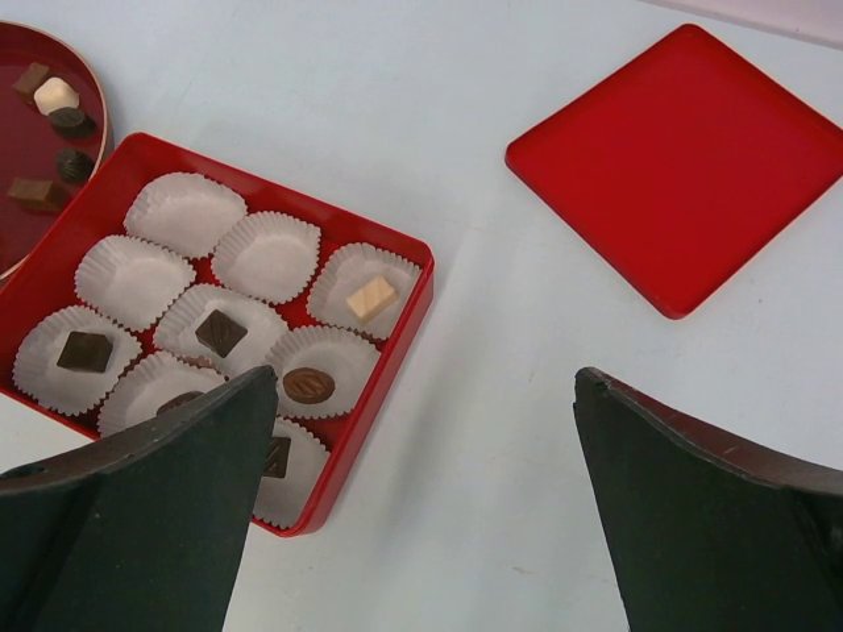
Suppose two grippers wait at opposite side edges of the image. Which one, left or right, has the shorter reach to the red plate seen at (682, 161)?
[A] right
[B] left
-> A
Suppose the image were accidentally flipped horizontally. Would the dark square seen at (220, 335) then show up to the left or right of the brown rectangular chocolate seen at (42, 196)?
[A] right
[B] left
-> B
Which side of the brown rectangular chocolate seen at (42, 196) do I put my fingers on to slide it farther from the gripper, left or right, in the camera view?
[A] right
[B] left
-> A
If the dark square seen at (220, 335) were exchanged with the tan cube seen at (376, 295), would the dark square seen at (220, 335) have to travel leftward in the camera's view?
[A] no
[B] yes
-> A
